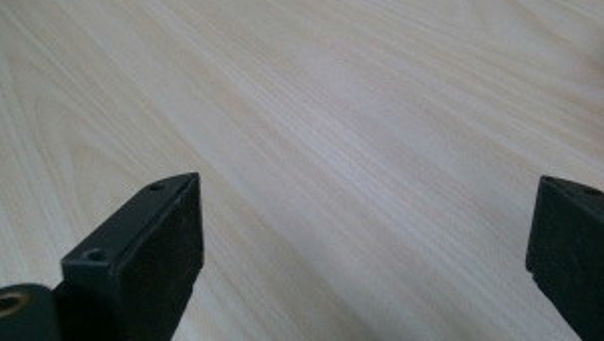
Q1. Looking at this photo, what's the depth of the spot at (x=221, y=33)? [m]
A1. 0.216

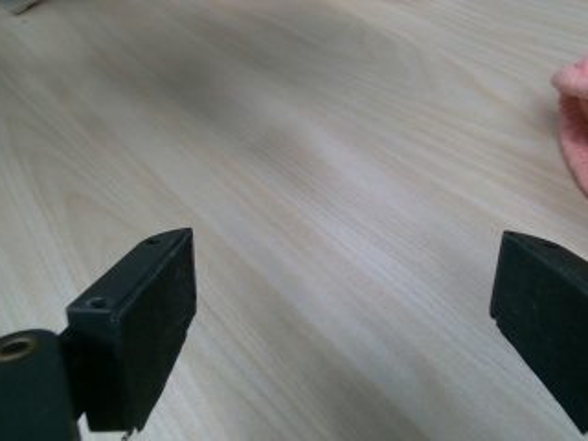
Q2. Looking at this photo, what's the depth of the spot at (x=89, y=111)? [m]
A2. 0.228

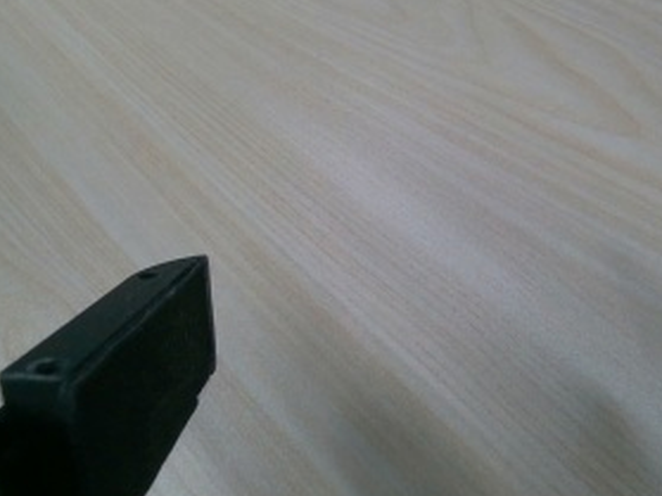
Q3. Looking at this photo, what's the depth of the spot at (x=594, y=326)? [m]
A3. 0.120

